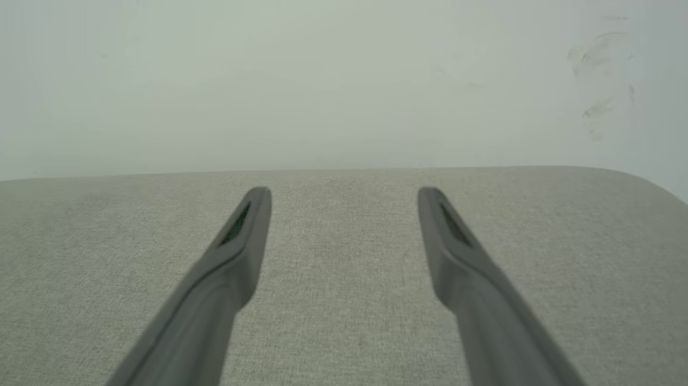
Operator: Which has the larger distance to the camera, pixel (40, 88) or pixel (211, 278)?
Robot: pixel (40, 88)
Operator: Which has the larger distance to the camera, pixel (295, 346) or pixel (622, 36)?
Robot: pixel (622, 36)
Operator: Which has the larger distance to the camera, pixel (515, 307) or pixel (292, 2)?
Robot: pixel (292, 2)
